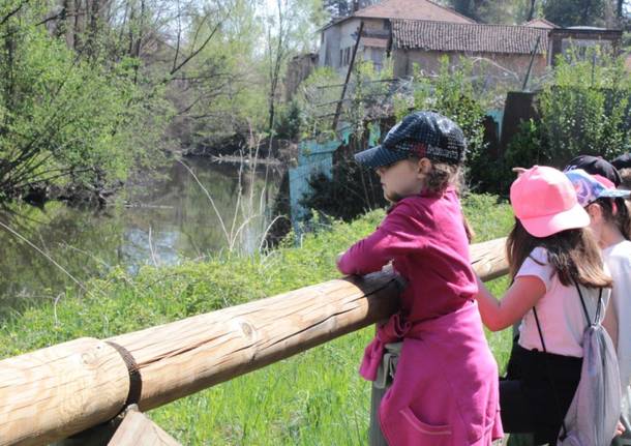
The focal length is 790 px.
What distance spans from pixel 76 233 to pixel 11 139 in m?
3.43

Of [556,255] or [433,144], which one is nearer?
[433,144]

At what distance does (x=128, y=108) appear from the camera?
91.4 feet

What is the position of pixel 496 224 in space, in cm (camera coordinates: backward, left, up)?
(-1138, -260, -1)

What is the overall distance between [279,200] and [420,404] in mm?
20611

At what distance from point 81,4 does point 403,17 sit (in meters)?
34.3

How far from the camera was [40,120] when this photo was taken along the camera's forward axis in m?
23.7

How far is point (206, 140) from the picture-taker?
50.3 m

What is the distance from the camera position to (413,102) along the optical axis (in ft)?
61.7

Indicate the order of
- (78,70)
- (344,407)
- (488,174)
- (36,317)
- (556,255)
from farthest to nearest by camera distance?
(78,70), (488,174), (36,317), (344,407), (556,255)

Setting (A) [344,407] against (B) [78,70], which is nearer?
(A) [344,407]

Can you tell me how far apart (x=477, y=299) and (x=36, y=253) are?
19.1m

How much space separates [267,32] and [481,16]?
27.6 meters

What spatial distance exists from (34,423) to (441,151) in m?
1.50

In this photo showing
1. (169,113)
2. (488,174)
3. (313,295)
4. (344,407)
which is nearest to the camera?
(313,295)

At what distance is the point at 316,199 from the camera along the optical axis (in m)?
19.5

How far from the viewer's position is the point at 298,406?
396 cm

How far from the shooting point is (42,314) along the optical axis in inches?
327

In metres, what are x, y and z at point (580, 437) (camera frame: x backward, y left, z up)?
(-2.90, -0.97, -0.79)

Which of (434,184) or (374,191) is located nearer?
(434,184)

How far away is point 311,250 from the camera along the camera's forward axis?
9.98 metres

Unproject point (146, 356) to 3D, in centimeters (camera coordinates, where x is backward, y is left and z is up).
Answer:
(-169, 36, -28)

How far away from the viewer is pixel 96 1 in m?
30.2
